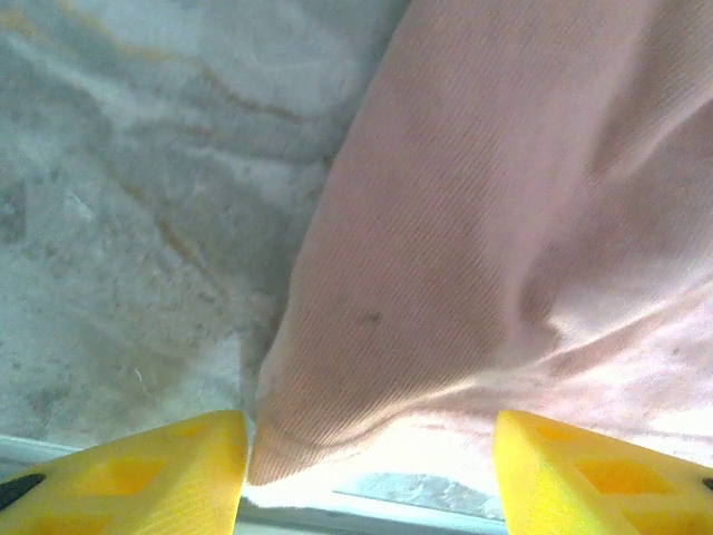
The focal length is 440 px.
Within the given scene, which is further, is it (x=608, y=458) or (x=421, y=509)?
(x=421, y=509)

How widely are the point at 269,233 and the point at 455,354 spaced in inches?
1.59

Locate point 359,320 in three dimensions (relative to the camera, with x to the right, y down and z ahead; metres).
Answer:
(0.000, 0.009, 0.077)

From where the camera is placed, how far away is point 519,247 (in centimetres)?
7.8

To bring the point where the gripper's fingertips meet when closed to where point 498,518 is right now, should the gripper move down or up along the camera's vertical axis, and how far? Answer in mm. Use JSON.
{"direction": "down", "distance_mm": 43}

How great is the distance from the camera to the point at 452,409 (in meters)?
0.100

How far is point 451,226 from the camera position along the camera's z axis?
0.238 ft

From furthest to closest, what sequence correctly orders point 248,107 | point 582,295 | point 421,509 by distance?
point 421,509, point 582,295, point 248,107

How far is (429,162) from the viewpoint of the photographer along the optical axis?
68 millimetres

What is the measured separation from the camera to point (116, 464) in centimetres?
7.1

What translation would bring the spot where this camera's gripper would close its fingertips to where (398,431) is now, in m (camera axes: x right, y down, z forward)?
(0.007, 0.002, 0.006)

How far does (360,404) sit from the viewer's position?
80 mm

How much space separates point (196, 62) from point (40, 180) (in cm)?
2.8

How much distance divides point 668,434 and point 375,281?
105 millimetres

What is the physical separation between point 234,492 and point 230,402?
0.057 feet

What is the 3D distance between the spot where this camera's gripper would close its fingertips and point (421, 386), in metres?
0.020

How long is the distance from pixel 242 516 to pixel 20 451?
5.4 cm

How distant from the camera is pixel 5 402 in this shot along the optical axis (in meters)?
0.082

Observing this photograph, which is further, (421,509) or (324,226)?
(421,509)

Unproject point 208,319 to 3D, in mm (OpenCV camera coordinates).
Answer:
(-28, 9, 78)

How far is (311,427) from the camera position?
81 millimetres

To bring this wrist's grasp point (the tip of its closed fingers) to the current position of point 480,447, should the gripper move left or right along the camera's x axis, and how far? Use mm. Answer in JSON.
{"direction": "right", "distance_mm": 29}

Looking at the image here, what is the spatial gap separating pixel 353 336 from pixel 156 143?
0.044 meters

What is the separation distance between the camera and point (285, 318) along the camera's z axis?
7.9 centimetres

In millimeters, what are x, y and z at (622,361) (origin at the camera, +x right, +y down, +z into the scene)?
(60, 22, 101)

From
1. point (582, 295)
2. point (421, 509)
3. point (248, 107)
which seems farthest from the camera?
point (421, 509)

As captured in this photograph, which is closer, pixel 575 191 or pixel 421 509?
pixel 575 191
